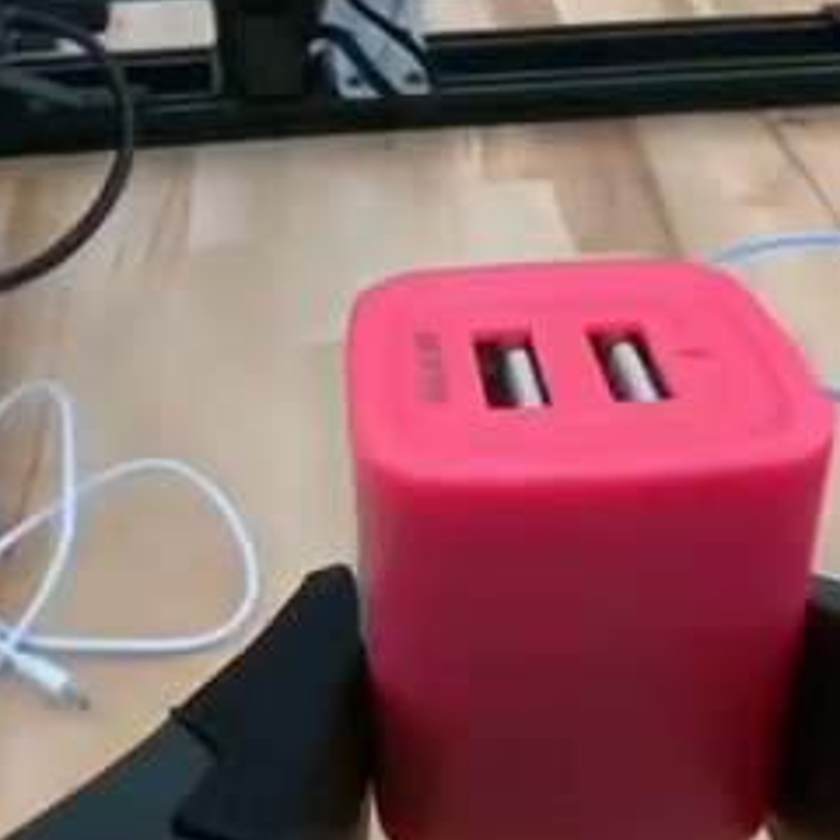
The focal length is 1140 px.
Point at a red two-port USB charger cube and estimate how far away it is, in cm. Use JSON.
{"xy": [589, 575], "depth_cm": 7.6}
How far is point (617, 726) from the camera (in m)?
0.084
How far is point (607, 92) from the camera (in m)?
0.611
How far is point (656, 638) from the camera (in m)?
0.080
